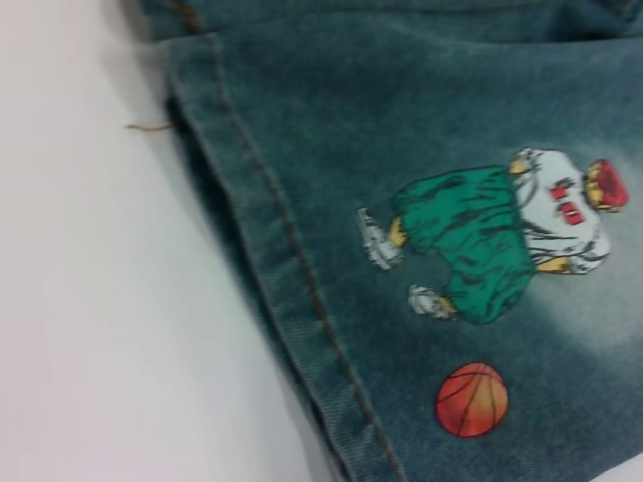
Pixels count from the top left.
From the look of it, the point at (303, 326) is 7.6 in from the camera.
Between the point at (204, 190) and the point at (520, 72), the lens is nearest to the point at (204, 190).
The picture puts the point at (510, 401) at a depth of 8.9 in.
The point at (93, 258) appears at a camera distance of 6.5 in.
The z-distance from the camera to the point at (626, 223) is 11.3 in.
